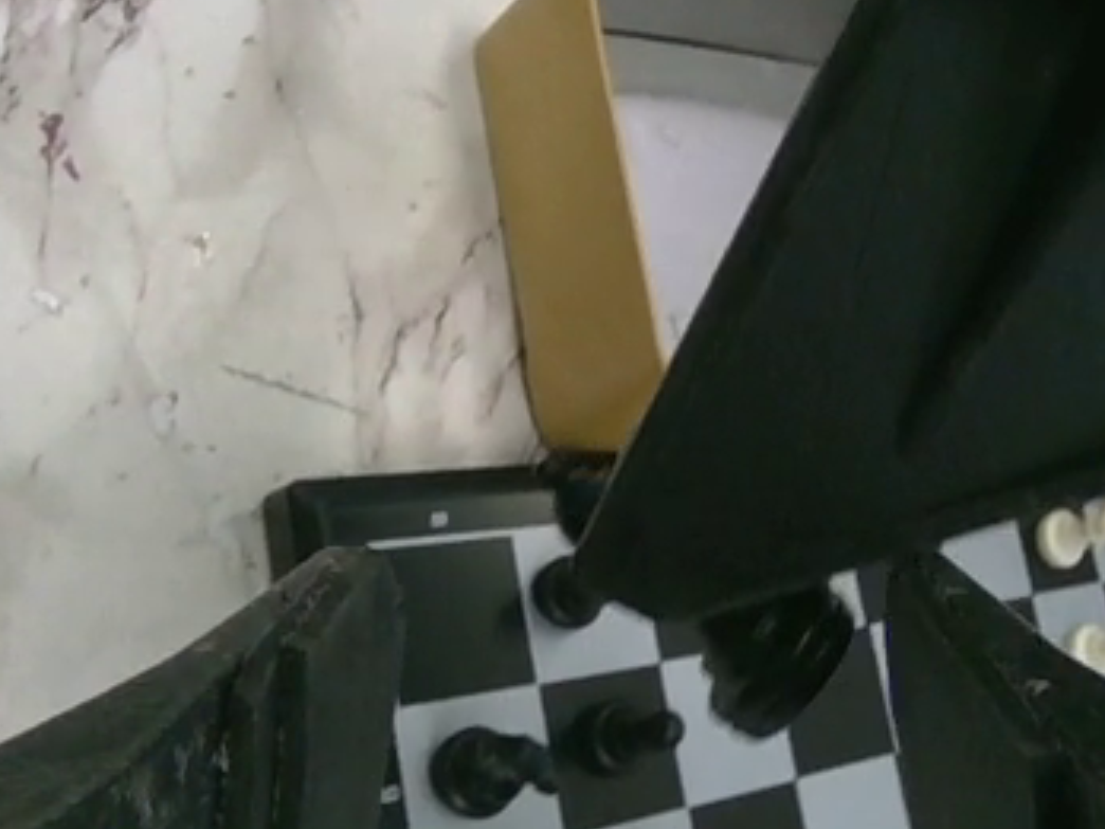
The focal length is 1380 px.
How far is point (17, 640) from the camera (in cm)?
24.6
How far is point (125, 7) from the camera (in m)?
0.291
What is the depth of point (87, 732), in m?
0.094
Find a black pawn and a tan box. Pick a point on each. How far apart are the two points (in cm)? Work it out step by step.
Black pawn: at (484, 760), depth ≈ 26.7 cm
Tan box: at (652, 52), depth ≈ 37.0 cm
Difference in the image plane ≈ 16.6 cm
Depth difference = 37.0 − 26.7 = 10.3 cm
Straight-line distance = √(difference in the image plane² + depth difference²) = √(16.6² + 10.3²) = 19.5 cm
